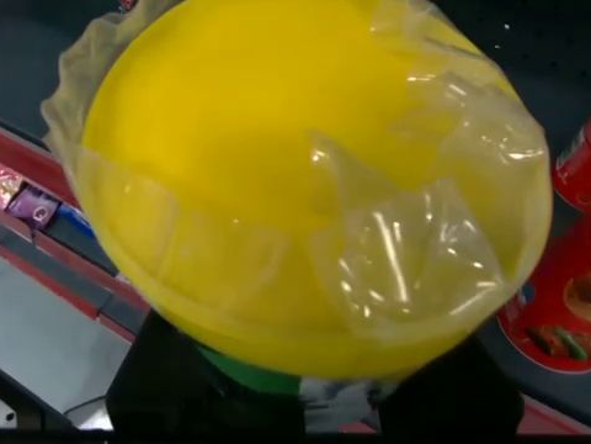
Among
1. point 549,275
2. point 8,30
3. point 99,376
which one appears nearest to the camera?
point 549,275

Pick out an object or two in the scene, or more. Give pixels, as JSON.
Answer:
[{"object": "yellow lid", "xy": [309, 185]}]

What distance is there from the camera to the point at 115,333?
1.152 meters

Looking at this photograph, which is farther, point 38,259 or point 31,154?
point 38,259

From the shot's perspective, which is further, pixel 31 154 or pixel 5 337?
pixel 5 337

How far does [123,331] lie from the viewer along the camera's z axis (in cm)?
107.9

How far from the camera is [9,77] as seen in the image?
0.407 meters

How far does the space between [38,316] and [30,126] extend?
1.048 meters

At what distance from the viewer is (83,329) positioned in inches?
45.60

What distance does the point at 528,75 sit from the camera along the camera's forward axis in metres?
0.400

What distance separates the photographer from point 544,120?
0.370 meters

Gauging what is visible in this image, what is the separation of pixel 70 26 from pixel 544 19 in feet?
1.611

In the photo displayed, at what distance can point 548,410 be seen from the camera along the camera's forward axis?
242 mm

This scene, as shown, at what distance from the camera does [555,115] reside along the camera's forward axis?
37.3cm

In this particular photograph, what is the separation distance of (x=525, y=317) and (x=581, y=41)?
27.1 cm

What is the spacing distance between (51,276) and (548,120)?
124.8 cm

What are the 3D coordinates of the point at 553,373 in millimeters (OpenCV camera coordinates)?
(149, 88, 249)

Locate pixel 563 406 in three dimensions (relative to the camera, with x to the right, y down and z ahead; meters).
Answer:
(0.149, 0.103, 0.241)
